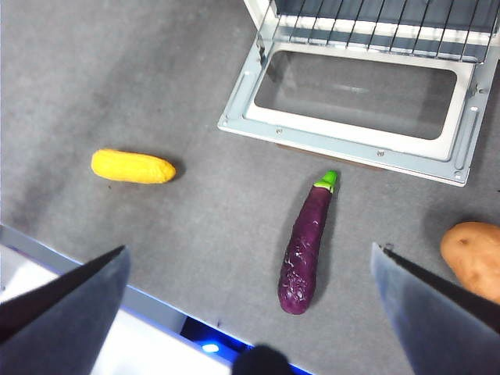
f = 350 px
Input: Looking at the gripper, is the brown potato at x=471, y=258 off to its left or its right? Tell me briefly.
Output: Pretty sure it's right.
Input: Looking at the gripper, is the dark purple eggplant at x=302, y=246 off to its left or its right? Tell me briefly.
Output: The dark purple eggplant at x=302, y=246? right.
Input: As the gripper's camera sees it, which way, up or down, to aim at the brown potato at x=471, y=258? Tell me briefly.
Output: Down, in the camera frame.
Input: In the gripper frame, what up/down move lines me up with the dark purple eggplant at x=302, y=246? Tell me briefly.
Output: Move the gripper 129 mm down.
